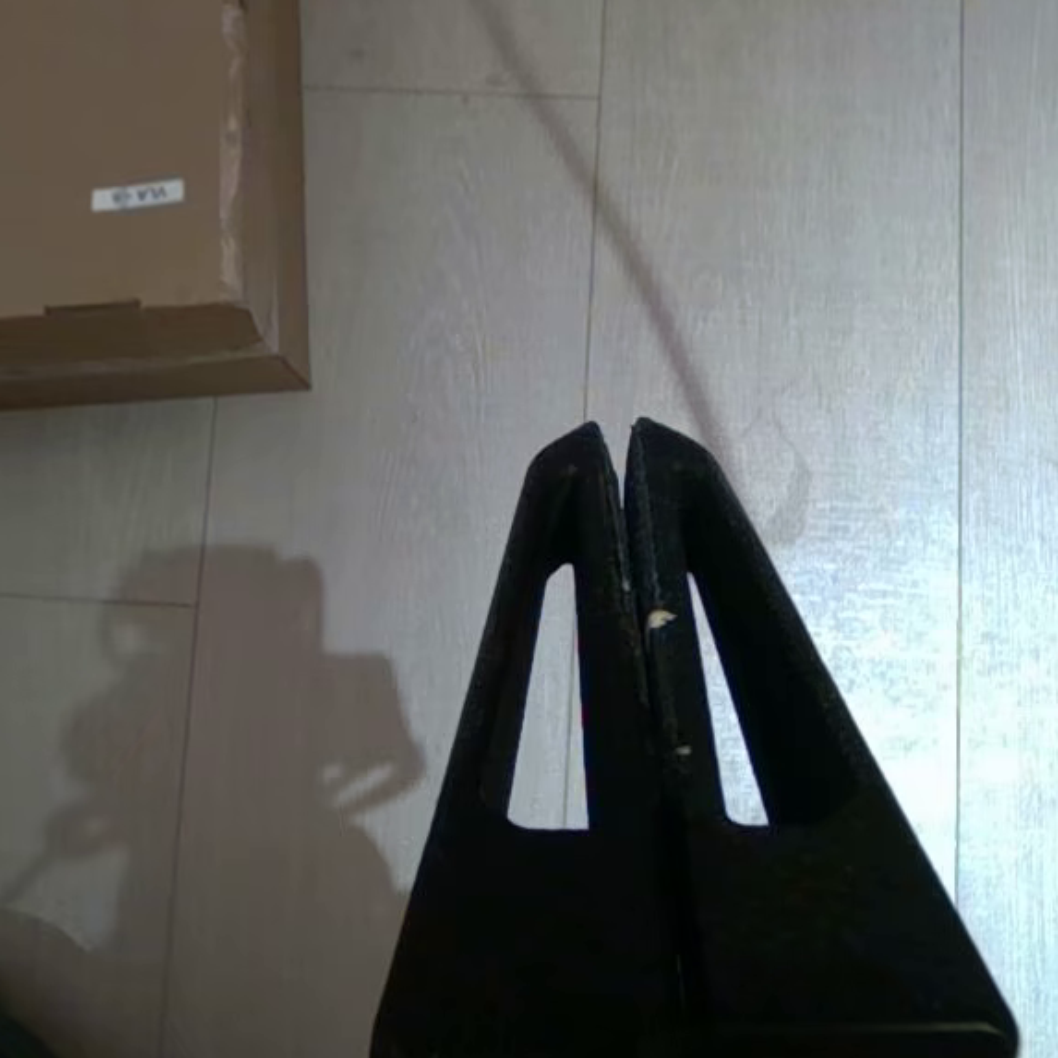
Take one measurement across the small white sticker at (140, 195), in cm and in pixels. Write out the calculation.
Physical size ~ 4.1 cm
Endpoints: (91, 202), (184, 189)
Apparent size = sqrt((184 - 91)**2 + (202 - 189)**2) = 94 px
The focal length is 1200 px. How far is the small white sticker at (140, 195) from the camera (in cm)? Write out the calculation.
Depth = focal length * physical size / apparent size = 1200 * 4.1 / 94 = 52.3 cm
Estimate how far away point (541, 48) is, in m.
0.667
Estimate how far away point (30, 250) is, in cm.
50.9
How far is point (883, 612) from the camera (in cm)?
62.6
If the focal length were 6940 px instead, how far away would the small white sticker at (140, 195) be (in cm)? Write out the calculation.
Depth = focal length * physical size / apparent size = 6940 * 4.1 / 94 = 302.7 cm
